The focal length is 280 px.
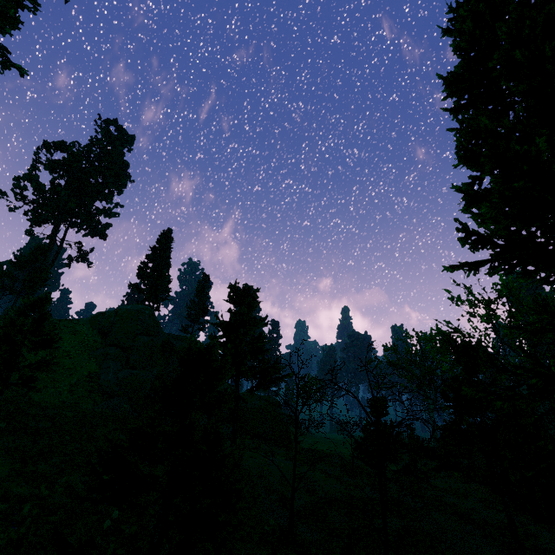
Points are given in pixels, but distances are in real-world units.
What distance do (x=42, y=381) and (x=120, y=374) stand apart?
5.33 m

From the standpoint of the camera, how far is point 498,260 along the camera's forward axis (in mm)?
9281

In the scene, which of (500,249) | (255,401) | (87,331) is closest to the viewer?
(500,249)

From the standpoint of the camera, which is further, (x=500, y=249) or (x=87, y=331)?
(x=87, y=331)

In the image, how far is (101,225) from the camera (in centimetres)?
4909

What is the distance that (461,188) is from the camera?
998 centimetres

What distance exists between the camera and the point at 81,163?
160 feet

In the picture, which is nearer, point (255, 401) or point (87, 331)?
point (87, 331)

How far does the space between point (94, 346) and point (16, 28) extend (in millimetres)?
26833

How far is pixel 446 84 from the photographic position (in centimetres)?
1246

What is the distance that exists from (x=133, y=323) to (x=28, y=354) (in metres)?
8.14

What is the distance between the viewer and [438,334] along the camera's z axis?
54.1 ft

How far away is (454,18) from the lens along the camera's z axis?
1412 cm

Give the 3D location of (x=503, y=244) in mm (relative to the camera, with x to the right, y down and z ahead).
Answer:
(7486, -1078, 9195)

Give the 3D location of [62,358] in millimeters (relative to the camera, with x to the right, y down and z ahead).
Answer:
(-18647, 7044, 24109)

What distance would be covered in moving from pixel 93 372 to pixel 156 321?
7263 mm

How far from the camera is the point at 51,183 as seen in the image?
4656 centimetres

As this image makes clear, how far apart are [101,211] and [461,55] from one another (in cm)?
5296

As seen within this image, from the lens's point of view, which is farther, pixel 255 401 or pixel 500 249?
pixel 255 401

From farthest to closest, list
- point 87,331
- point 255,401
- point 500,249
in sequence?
point 255,401 → point 87,331 → point 500,249

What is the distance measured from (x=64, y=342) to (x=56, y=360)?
219 cm

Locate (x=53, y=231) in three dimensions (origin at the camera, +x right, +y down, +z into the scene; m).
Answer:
(-34.33, -7.11, 42.50)

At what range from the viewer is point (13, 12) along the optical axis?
21125mm
